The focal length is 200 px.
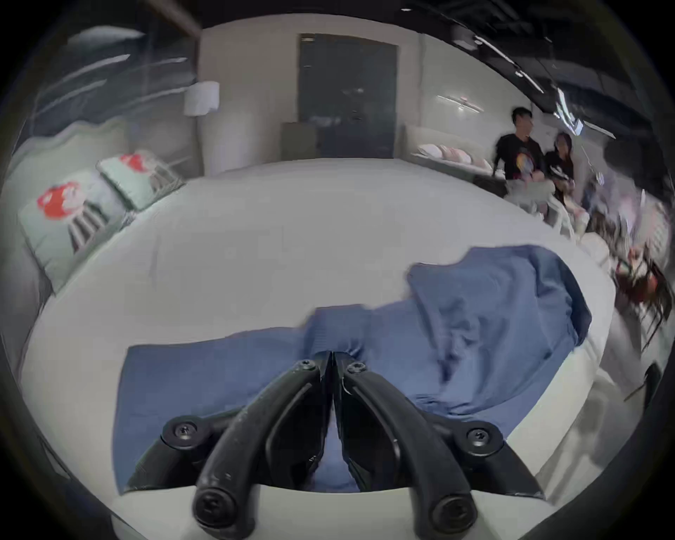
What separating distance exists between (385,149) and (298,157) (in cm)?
163.9

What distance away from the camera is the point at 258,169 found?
0.911 m

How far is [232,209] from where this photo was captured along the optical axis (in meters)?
0.389

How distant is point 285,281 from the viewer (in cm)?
20.2

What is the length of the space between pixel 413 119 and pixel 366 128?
812 millimetres

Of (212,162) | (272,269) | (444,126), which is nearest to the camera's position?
(272,269)

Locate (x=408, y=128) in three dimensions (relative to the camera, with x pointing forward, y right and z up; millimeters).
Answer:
(2309, 1025, 2052)

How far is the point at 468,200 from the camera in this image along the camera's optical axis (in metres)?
0.477

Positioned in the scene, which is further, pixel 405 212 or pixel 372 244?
pixel 405 212

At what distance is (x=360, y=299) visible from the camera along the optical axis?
18.1cm

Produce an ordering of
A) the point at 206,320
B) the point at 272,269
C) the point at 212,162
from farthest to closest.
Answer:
the point at 212,162
the point at 272,269
the point at 206,320

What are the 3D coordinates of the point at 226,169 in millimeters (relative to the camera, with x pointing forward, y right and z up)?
(2200, -1487, 1348)

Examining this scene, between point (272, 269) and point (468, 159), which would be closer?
point (272, 269)

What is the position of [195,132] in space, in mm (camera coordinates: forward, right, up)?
(1716, -1818, 1749)

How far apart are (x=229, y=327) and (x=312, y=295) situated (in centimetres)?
8.1

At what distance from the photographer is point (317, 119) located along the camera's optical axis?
7.217 feet

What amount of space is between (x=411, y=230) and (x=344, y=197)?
0.191m

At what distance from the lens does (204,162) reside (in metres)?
2.045

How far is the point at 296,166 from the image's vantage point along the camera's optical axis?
2.975ft

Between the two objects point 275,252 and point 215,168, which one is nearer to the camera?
point 275,252

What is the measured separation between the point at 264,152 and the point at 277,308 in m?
2.766

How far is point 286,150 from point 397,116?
1.918 metres

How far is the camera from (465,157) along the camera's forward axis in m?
2.298
